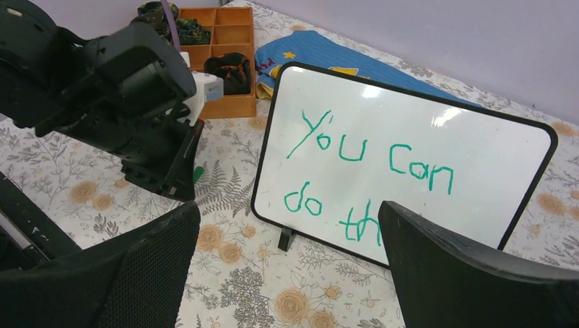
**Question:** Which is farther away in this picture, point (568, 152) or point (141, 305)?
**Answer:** point (568, 152)

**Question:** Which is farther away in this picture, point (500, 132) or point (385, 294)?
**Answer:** point (385, 294)

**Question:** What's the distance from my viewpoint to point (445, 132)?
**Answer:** 327 millimeters

